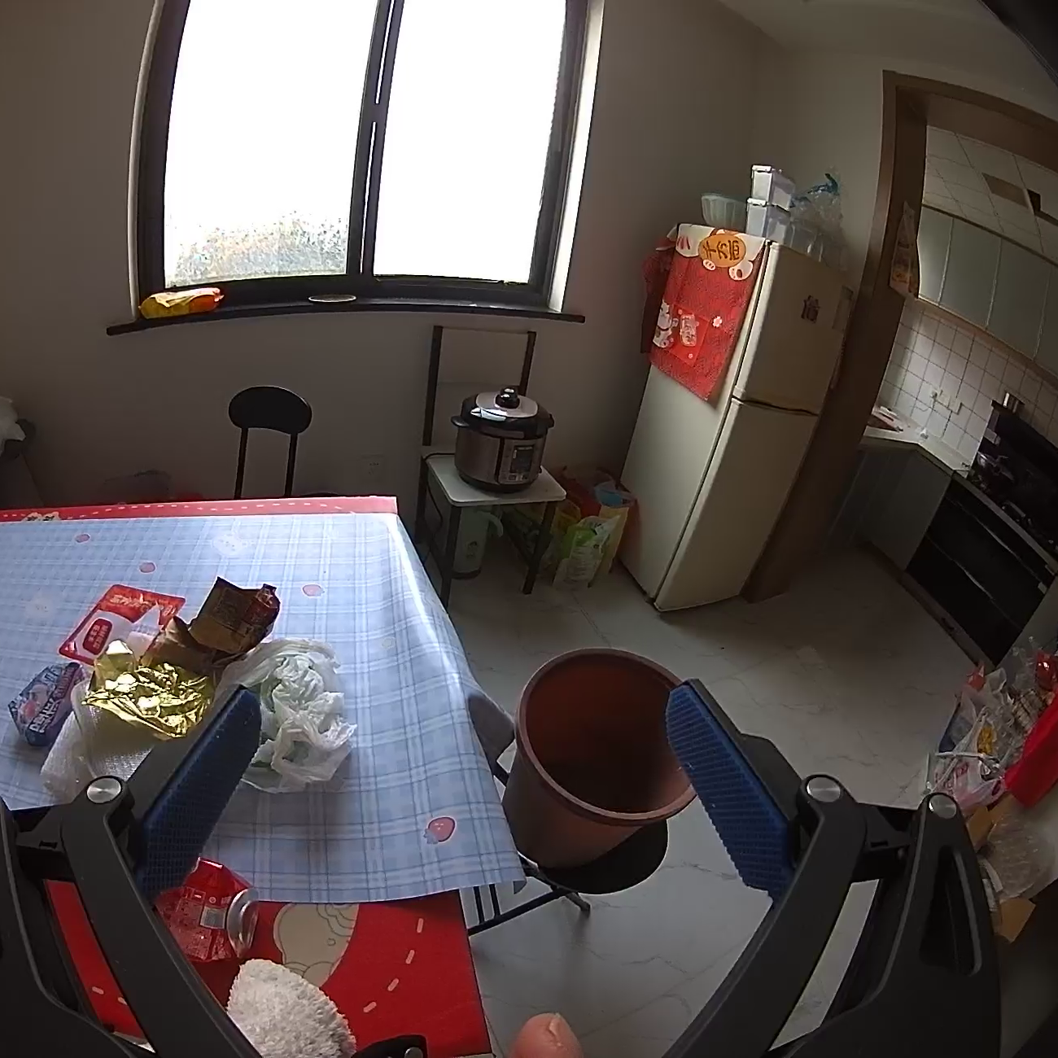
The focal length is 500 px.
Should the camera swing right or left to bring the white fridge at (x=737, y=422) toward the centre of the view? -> right
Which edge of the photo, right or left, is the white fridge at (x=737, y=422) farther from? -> left
